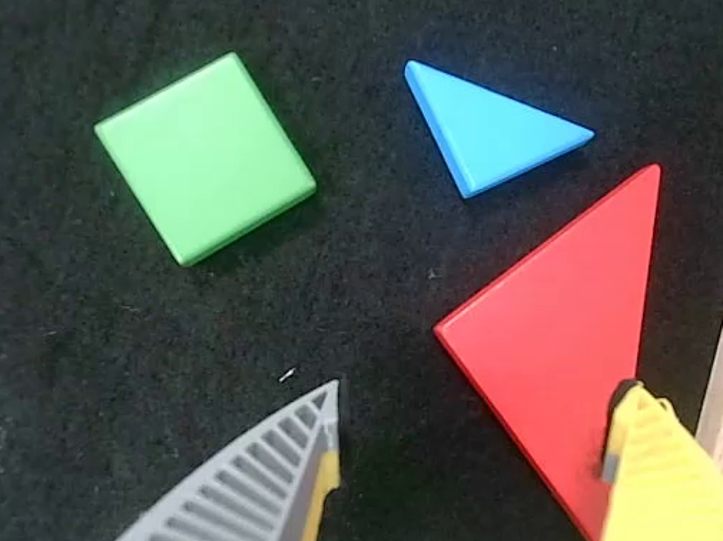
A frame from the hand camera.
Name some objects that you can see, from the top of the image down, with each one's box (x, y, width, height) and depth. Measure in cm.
- green square block: [94, 53, 222, 212], 14.3 cm
- blue triangle block: [405, 60, 189, 139], 15.2 cm

